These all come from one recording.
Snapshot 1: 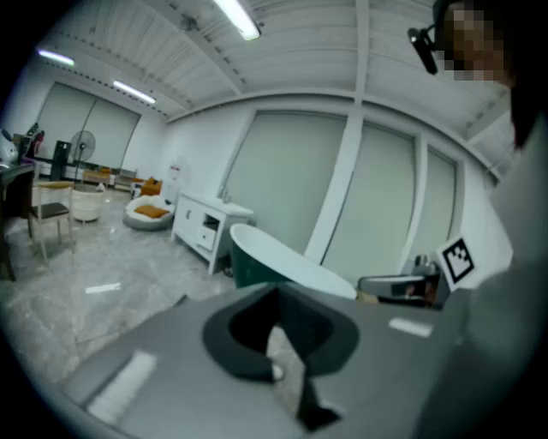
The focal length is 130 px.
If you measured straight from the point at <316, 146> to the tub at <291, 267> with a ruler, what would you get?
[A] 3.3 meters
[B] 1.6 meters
B
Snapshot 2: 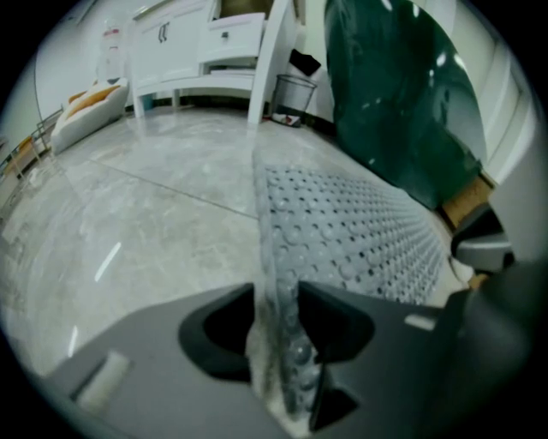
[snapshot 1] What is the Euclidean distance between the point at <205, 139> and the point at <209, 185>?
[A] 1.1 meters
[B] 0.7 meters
A
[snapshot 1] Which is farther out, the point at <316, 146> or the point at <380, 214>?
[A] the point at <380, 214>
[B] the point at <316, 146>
B
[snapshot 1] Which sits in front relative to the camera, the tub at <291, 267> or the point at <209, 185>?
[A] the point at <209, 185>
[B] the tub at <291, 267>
B
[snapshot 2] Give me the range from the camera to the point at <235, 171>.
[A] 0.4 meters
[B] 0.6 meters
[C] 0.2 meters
C
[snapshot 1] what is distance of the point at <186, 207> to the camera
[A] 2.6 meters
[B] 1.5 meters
B
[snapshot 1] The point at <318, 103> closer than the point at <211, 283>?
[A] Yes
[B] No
B
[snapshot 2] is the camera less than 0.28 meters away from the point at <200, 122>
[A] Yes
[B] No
B
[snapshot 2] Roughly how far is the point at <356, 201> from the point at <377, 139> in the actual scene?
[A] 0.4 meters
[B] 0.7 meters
A
